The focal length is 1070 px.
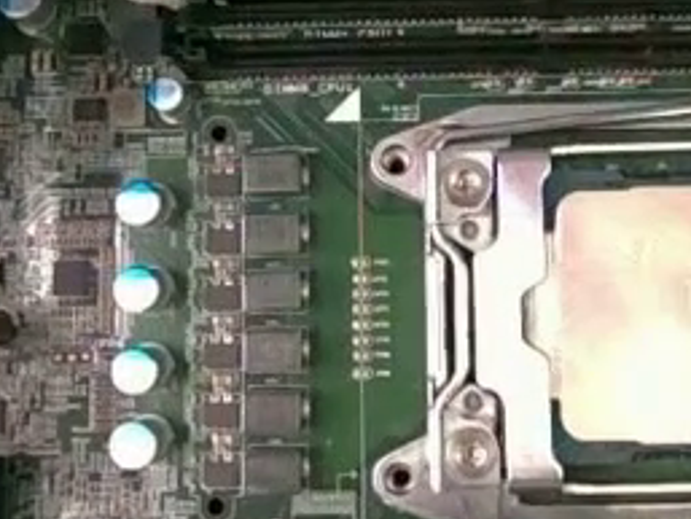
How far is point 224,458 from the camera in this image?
19.2 centimetres

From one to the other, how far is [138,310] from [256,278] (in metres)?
0.021

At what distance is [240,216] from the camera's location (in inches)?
7.62

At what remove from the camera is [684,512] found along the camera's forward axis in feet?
0.598

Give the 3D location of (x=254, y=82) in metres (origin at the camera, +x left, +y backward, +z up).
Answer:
(0.016, -0.196, 0.033)

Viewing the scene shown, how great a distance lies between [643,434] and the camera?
0.179 metres

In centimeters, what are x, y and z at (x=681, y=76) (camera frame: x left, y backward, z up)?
(-6.1, -18.7, 3.3)

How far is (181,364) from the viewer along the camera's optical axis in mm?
195

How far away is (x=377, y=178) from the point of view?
0.191 meters

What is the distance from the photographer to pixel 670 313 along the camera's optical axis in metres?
0.179

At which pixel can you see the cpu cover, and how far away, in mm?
(471, 321), 185 mm

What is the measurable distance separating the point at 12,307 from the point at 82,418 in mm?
24

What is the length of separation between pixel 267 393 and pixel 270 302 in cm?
1.5

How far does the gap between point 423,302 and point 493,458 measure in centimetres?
2.9

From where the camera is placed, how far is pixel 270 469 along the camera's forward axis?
0.606 feet
